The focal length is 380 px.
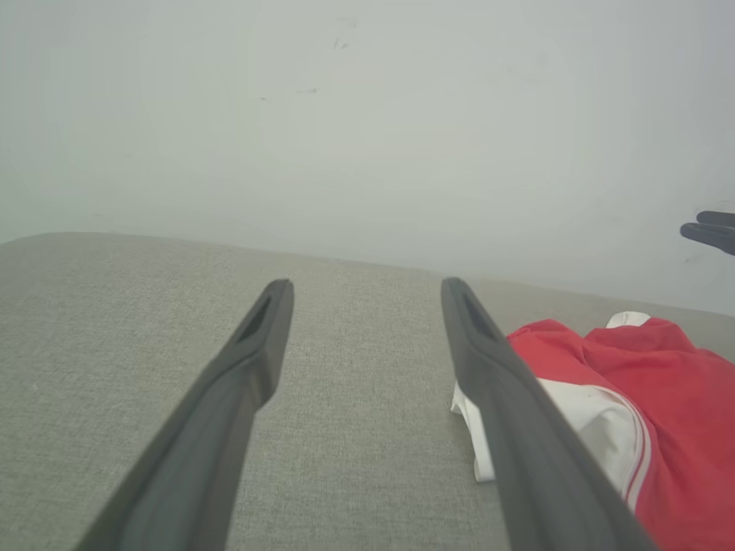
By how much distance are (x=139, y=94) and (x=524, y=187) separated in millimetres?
629

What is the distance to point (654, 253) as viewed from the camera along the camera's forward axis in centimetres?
70.5

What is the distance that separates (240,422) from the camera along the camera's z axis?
0.072 meters

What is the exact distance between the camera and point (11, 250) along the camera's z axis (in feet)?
1.299

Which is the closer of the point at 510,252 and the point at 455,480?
the point at 455,480

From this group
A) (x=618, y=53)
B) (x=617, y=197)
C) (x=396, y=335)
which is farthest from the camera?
(x=617, y=197)

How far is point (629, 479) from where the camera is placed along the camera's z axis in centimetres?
20.4

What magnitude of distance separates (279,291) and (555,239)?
70.0cm

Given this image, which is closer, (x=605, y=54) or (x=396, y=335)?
(x=396, y=335)

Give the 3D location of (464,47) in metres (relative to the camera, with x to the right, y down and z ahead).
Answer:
(0.142, -0.336, 0.530)

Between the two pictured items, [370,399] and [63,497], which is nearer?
[63,497]

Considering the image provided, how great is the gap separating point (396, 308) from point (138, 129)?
50.1cm

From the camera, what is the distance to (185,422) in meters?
0.066

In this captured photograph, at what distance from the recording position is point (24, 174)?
1.972 ft

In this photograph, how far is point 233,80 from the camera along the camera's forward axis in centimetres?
54.6

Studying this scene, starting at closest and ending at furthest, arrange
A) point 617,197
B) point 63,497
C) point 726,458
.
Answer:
point 63,497 < point 726,458 < point 617,197

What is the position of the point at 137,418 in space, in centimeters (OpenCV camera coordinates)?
(-14.1, 8.8, 23.2)

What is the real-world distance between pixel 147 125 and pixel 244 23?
215 mm

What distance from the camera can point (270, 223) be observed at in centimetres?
65.5

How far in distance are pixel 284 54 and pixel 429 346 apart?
0.465 meters

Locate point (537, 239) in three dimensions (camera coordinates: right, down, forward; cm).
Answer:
(31.5, -6.8, 68.4)

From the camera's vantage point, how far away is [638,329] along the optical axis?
1.000 feet

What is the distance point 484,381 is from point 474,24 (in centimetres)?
60.0
